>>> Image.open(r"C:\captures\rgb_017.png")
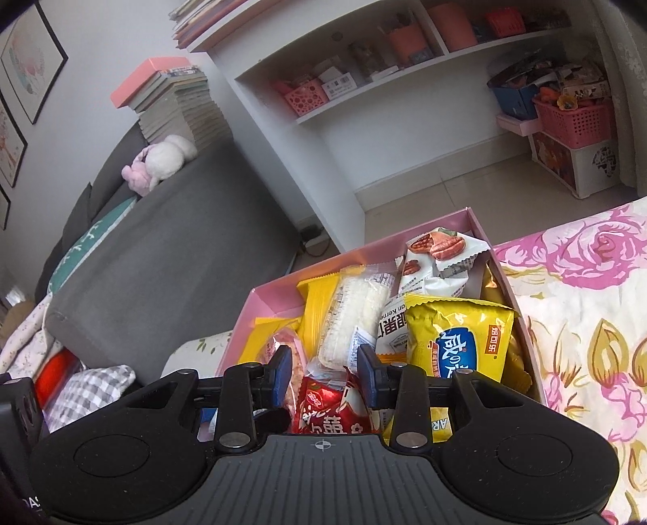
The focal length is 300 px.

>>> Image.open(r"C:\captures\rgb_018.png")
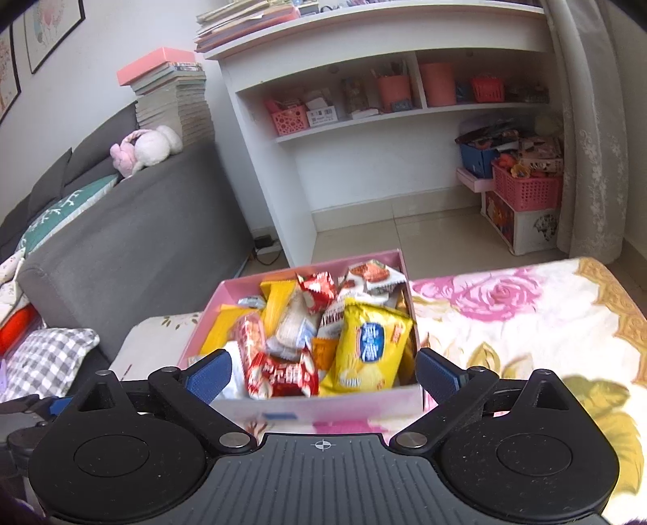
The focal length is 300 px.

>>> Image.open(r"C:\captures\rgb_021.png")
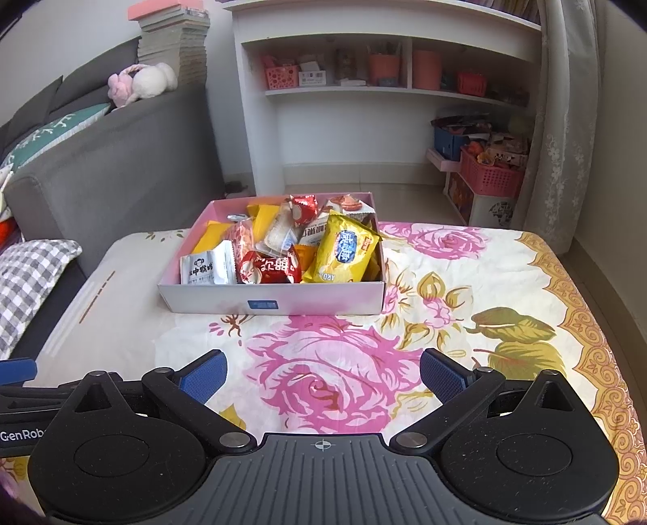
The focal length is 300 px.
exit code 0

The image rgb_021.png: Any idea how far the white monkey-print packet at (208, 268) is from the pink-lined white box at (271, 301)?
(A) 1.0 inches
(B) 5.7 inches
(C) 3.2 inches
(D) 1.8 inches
(C)
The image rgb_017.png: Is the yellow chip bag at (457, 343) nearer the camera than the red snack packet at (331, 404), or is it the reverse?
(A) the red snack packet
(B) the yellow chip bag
(B)
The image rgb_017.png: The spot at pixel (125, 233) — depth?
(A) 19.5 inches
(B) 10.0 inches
(A)
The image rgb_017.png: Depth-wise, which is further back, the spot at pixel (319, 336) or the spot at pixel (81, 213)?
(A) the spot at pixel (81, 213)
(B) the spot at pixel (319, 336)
(A)
